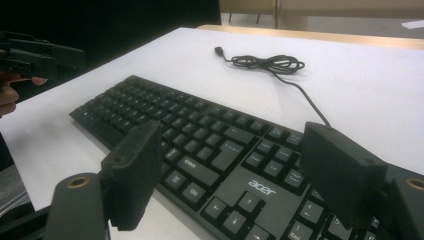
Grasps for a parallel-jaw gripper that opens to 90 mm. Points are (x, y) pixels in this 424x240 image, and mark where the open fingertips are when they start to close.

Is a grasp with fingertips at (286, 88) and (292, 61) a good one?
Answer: No

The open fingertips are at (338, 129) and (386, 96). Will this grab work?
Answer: No

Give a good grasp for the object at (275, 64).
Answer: [[270, 82], [307, 66]]

